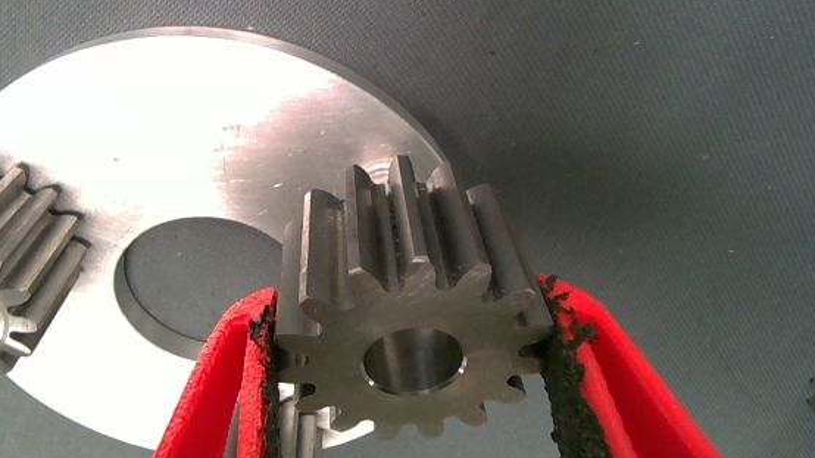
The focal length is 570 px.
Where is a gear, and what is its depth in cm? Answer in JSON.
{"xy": [412, 314], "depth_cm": 7.9}
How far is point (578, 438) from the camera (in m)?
0.073
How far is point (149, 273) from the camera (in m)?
0.150
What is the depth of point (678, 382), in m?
0.175
